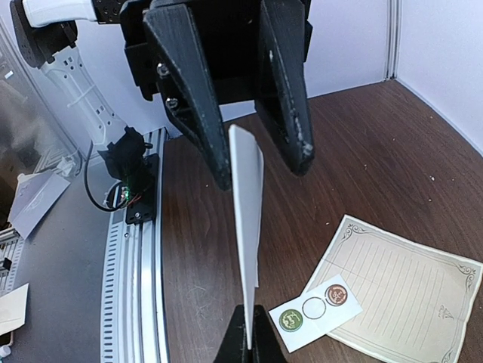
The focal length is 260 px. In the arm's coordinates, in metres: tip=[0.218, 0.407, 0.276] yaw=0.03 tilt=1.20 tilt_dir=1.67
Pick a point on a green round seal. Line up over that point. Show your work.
Green round seal: pixel (290, 321)
Spot straight below the gripper: (287, 359)
Offset right in the picture ~ 0.009 m
Offset up in the picture ~ 0.055 m
Picture right, in the arm's axes = (cos(yaw), sin(yaw)) = (cos(0.03), sin(0.03)) = (1.000, 0.030)
Picture up, in the arm's axes = (-sin(yaw), cos(yaw)) = (-0.030, 1.000)
Move = offset right * picture right + offset up * picture up = 0.009 * (1.000, 0.030) + 0.055 * (-0.030, 1.000) = (0.007, 0.055) m
Goal = tip + move = (0.218, 0.407) + (0.007, 0.055) = (0.225, 0.462) m
Distance to move = sqrt(0.007**2 + 0.055**2) = 0.055 m
Lined up before the move (within 0.02 m)? 0.055 >= 0.02, so no
